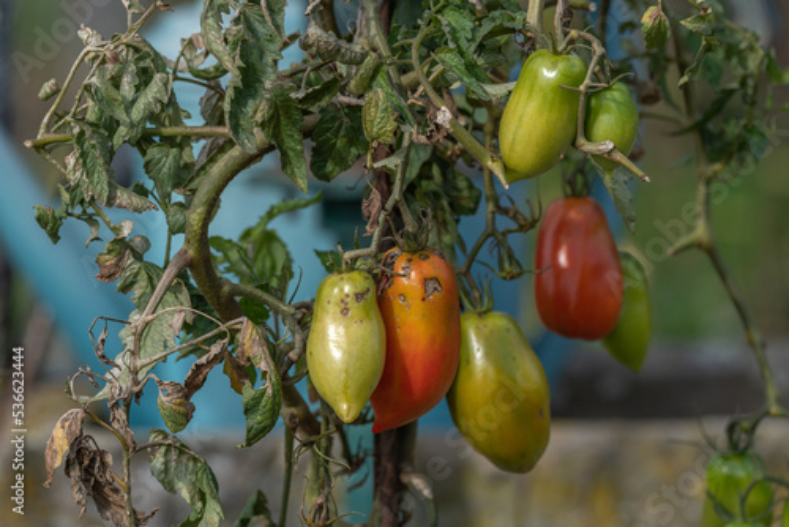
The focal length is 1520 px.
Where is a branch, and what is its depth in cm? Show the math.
Location: (453, 122)
Endpoints: (411, 49), (504, 186)
Size in the image = √((504 − 411)² + (186 − 49)²) = 166 px
Real size ≈ 7.2 cm
Depth = focal length × real size / size in the image = 1520 × 7.2 / 166 = 65.9 cm
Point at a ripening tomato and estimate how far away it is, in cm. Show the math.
Location: (417, 335)
Endpoints: (406, 423), (426, 248)
Size in the image = √((426 − 406)² + (423 − 248)²) = 176 px
Real size ≈ 8.1 cm
Depth = focal length × real size / size in the image = 1520 × 8.1 / 176 = 70.0 cm
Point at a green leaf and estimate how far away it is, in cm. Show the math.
Location: (262, 396)
Endpoints: (254, 325), (262, 437)
Size in the image = √((262 − 254)² + (437 − 325)²) = 112 px
Real size ≈ 4.9 cm
Depth = focal length × real size / size in the image = 1520 × 4.9 / 112 = 66.5 cm
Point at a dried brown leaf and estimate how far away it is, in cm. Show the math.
Location: (62, 441)
Endpoints: (44, 485), (78, 409)
Size in the image = √((78 − 44)² + (485 − 409)²) = 83 px
Real size ≈ 3.6 cm
Depth = focal length × real size / size in the image = 1520 × 3.6 / 83 = 65.9 cm
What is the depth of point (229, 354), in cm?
67.8
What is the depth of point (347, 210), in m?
1.016
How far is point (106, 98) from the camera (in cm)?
68.3
